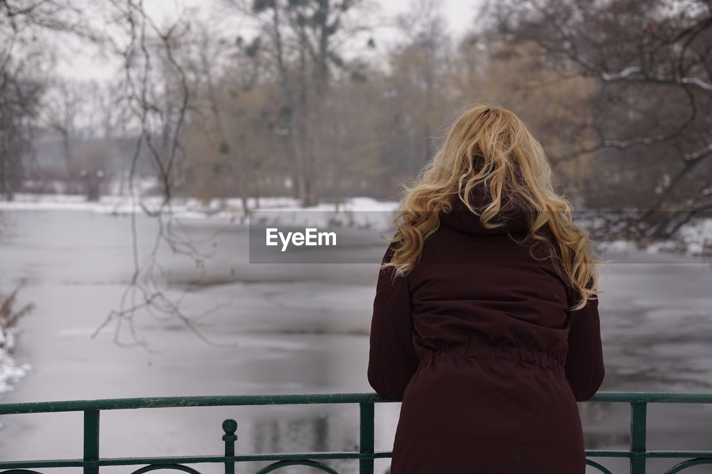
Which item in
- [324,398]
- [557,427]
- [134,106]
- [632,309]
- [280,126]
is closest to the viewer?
[557,427]

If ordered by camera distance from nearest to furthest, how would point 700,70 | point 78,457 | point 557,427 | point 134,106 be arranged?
point 557,427 → point 134,106 → point 78,457 → point 700,70

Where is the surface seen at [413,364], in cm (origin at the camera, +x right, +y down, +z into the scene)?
(12, 28, 173)

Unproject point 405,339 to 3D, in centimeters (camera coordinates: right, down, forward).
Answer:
(11, 22, 170)

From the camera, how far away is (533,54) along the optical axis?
15.9 meters

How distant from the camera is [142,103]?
4.35m

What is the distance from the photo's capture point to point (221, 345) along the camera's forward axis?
514 inches

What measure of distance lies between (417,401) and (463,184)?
1.48 feet

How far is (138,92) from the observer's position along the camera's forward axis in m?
5.34

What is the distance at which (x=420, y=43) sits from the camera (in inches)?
1629

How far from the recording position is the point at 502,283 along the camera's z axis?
159 centimetres

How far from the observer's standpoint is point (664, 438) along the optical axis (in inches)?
347

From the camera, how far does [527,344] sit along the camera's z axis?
1.58 metres

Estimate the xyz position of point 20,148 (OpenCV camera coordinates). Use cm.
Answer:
(-329, -87, 786)

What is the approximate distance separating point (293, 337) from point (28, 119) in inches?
284

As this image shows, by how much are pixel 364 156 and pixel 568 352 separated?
39.1 metres

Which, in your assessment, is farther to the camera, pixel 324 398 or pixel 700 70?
pixel 700 70

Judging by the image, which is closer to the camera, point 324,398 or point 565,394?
point 565,394

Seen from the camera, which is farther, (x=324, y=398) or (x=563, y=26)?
(x=563, y=26)

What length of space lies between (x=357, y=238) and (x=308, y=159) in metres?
9.05

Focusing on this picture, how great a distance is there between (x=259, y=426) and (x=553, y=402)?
26.8 feet

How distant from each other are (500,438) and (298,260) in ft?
96.7

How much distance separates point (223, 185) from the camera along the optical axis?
36062 millimetres
